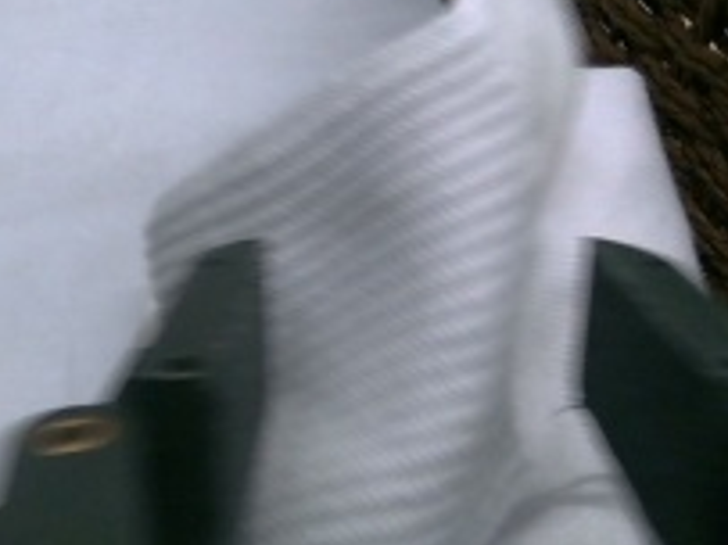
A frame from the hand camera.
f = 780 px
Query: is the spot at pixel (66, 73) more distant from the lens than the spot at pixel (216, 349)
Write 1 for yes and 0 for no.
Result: 1
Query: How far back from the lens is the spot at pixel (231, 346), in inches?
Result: 3.1 in
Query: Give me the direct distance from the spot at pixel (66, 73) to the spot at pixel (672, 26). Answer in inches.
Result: 6.1 in
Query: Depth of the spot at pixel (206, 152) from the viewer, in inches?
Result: 7.8 in
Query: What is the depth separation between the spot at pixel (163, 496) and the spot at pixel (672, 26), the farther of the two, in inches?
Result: 3.4 in
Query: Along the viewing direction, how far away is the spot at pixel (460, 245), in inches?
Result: 3.7 in
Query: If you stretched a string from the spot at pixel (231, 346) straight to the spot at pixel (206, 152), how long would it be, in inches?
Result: 5.1 in
